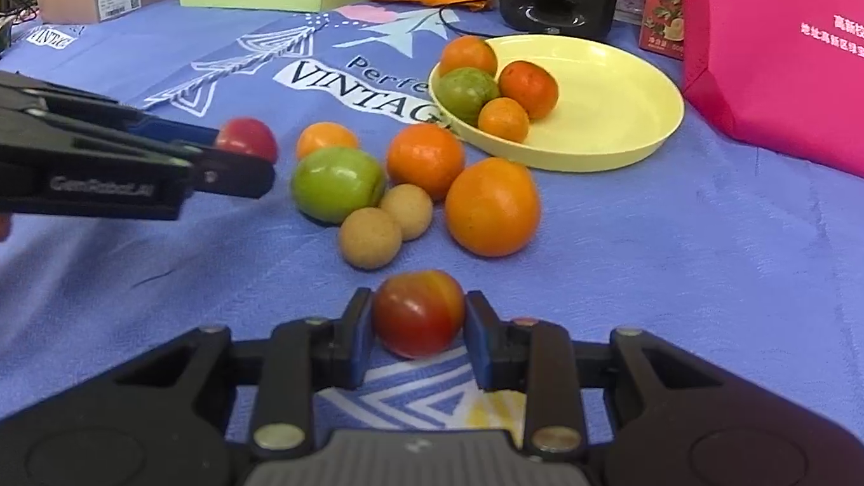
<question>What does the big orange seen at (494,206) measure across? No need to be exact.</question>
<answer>~4 cm</answer>
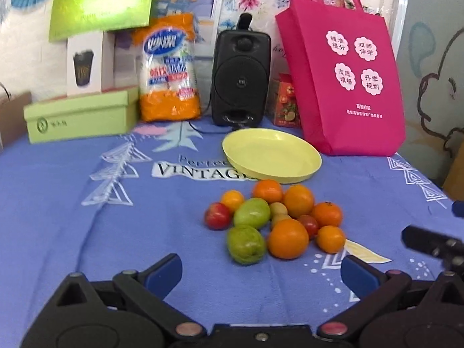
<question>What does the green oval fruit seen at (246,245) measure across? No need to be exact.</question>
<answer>~4 cm</answer>
